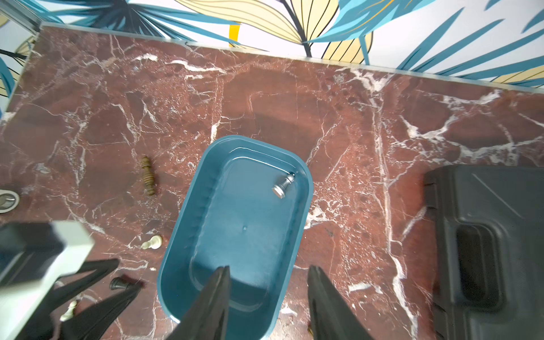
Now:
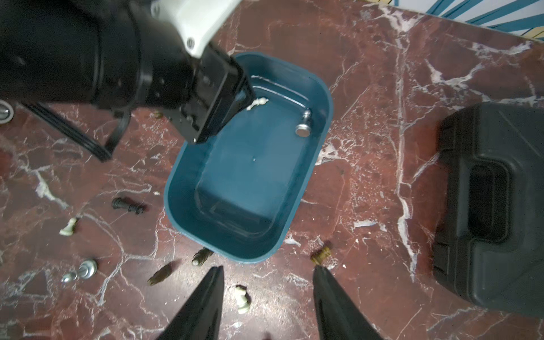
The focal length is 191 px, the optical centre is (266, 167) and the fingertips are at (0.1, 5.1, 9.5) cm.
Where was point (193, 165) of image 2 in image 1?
[186, 241]
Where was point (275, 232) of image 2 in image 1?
[270, 304]
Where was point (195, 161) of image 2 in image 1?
[187, 236]
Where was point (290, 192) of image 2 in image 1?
[282, 260]
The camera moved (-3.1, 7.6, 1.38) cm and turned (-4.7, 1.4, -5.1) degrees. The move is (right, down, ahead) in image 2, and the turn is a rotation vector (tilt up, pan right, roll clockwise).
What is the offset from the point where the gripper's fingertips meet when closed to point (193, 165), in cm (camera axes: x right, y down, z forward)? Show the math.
In image 1: (186, 241)
Lens distortion: small, but non-square pixels can throw off triangulation
Depth ≈ 28.7 cm
Right of the camera ≈ -11.1 cm
Down from the camera ≈ -0.2 cm
From the fingertips = (right, down, depth) - fingertips = (-11.1, -0.2, 28.7) - (0.1, 5.1, 9.5) = (-11.2, -5.3, 19.2) cm
Would closing now pinch that exact spot? no
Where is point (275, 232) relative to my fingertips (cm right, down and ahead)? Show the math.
In image 1: (270, 304)
Lens distortion: small, but non-square pixels can throw off triangulation
Depth ≈ 28.0 cm
Right of the camera ≈ 1.2 cm
Down from the camera ≈ 8.9 cm
From the fingertips = (right, down, depth) - fingertips = (1.2, 8.9, 28.0) - (0.1, 5.1, 9.5) = (1.1, 3.8, 18.5) cm
Would closing now pinch that exact spot? no
